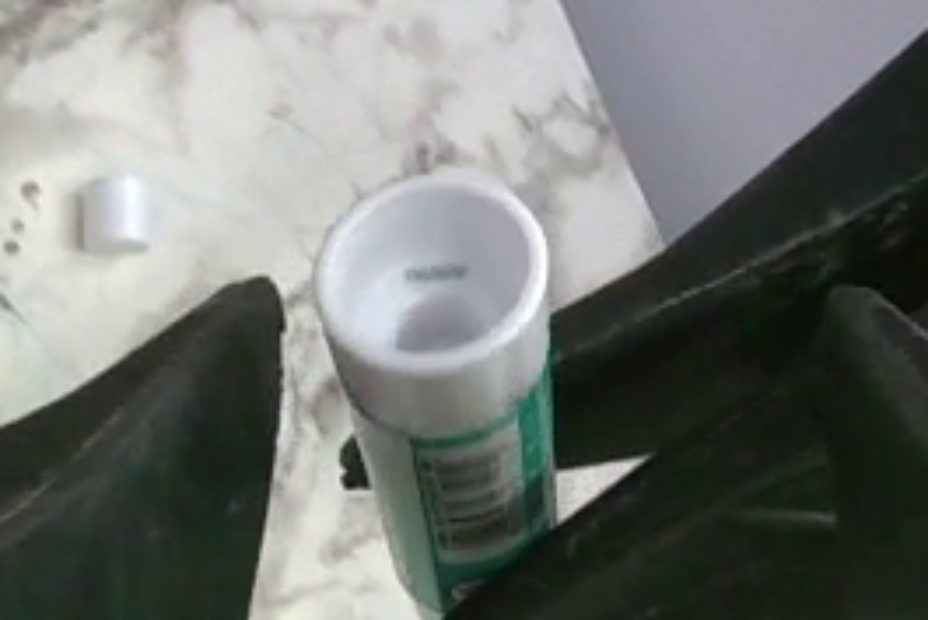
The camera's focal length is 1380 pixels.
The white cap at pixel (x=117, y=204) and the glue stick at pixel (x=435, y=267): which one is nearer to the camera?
the glue stick
